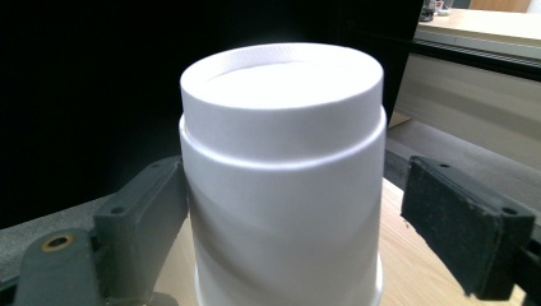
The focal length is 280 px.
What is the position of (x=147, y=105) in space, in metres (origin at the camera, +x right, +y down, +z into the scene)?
(-0.494, -0.191, 1.114)

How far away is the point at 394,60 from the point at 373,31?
14.7 centimetres

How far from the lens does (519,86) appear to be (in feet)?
3.694

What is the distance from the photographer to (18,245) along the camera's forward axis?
1282 millimetres

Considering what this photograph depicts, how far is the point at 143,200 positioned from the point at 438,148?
197.0 centimetres

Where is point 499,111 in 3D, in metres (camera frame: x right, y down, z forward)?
(1.007, -0.180, 1.206)

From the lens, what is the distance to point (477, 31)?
1182 mm

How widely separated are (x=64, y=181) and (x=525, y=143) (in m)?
1.925

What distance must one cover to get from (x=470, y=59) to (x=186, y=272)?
1.038 meters

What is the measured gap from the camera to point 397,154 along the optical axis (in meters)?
1.692

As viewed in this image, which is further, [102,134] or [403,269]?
[102,134]

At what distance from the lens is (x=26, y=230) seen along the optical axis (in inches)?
52.71

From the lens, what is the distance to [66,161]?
1.089 m

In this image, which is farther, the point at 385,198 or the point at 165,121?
the point at 165,121

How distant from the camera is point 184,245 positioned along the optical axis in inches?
17.87

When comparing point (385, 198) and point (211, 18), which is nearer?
point (385, 198)

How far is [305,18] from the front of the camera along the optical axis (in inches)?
44.64

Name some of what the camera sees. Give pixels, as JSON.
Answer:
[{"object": "top cup", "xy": [281, 172]}]
